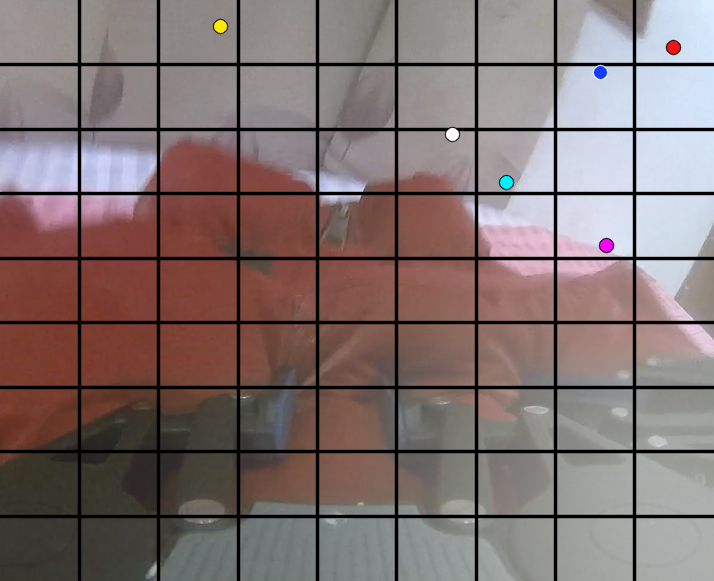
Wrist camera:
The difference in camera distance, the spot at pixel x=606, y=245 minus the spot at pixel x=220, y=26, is 31.1 cm.
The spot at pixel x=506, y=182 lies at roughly 49.6 cm from the camera.
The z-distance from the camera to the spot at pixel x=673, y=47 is 44.7 cm.
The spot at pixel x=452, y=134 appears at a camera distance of 43.7 cm.
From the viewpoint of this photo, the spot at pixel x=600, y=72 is 44.6 cm away.
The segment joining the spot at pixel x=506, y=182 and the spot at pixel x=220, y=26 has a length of 35.4 cm.
